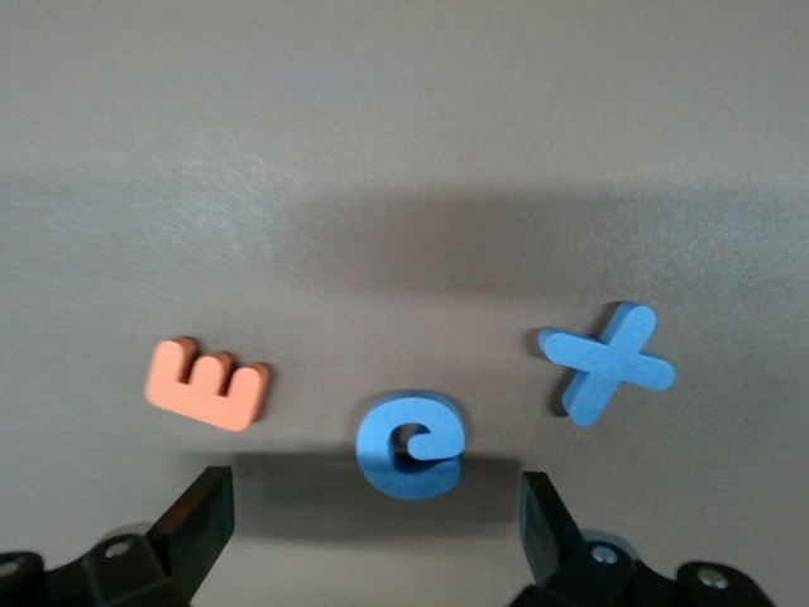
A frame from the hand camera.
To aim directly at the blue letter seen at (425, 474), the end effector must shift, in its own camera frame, up.
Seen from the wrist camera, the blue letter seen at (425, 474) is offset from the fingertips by 15 mm to the right.
